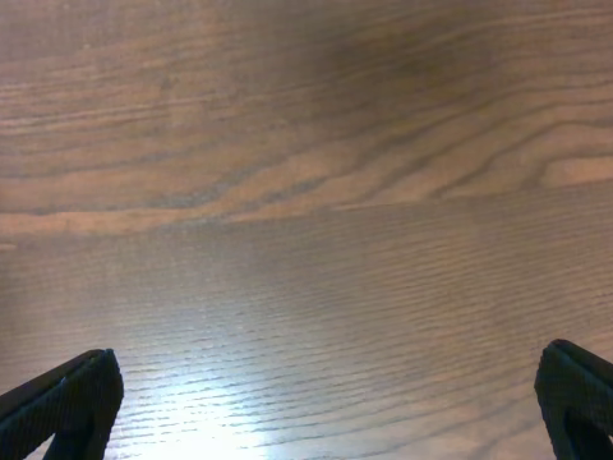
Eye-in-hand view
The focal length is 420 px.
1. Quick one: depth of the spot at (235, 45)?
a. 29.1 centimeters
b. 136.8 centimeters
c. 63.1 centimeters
a. 29.1 centimeters
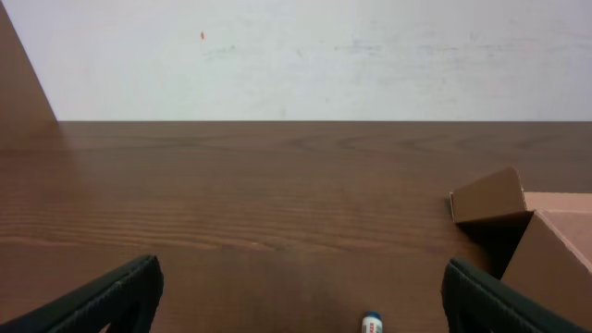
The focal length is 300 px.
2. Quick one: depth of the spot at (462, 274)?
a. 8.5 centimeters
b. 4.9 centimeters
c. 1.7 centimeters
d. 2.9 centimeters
a. 8.5 centimeters
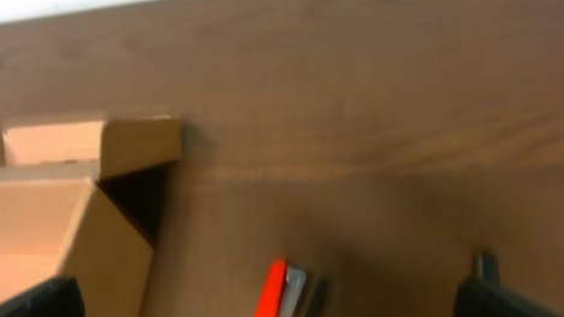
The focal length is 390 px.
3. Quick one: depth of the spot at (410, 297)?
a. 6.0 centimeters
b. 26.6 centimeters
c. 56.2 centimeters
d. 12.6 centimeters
b. 26.6 centimeters
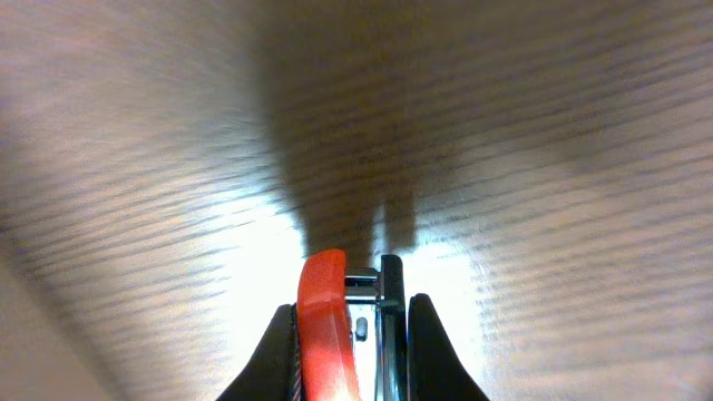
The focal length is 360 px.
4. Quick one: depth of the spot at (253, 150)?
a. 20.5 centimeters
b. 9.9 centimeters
b. 9.9 centimeters
